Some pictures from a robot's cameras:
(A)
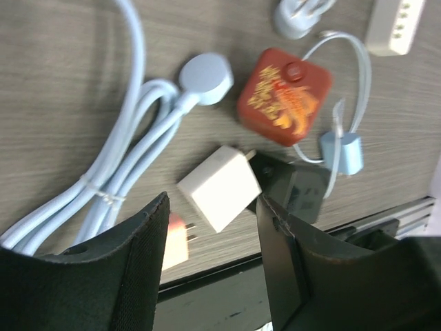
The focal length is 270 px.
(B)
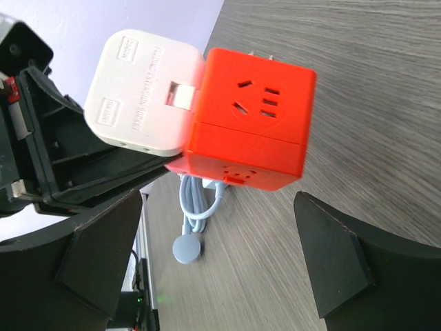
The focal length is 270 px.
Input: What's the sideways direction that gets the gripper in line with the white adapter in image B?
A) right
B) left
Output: B
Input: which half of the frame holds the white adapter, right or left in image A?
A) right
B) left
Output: A
